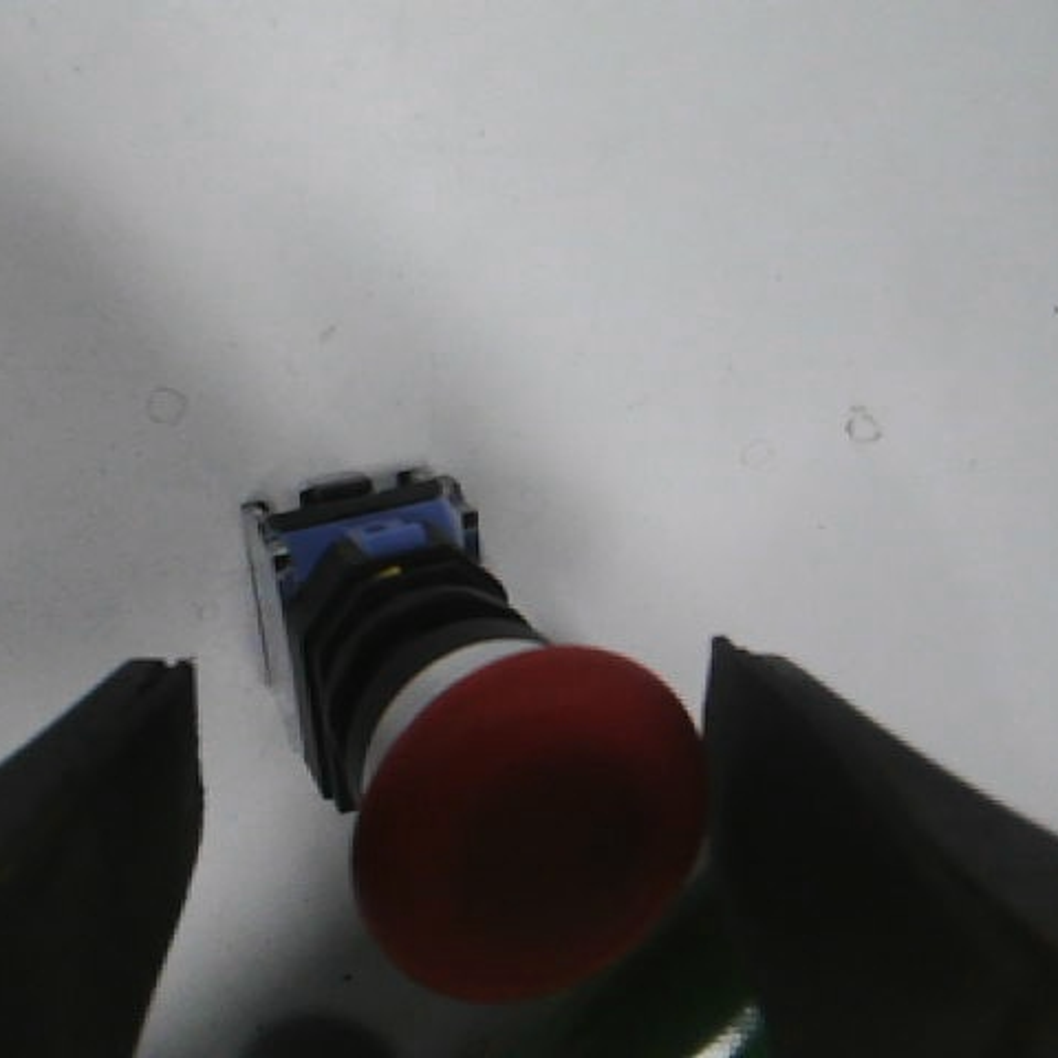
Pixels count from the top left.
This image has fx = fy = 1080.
1. Would a ruler show the red button as wider than 6 cm? (Y/N)
N
2. How far away from the viewer does the red button sit?
10.5 cm
